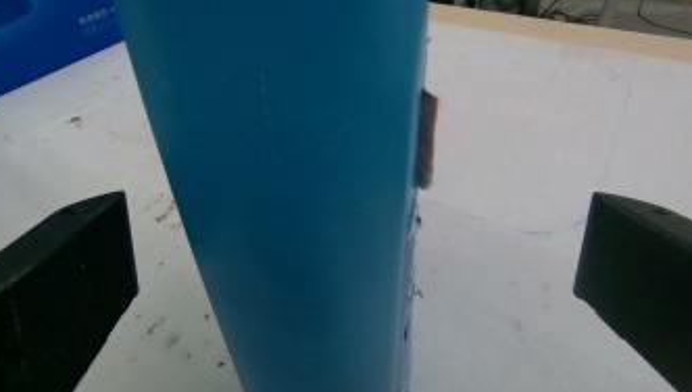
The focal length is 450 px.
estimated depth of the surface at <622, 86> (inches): 11.2
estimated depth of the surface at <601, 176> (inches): 8.9
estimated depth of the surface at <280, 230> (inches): 2.6
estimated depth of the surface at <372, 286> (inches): 3.1
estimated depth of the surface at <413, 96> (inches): 2.4
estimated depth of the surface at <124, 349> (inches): 6.4
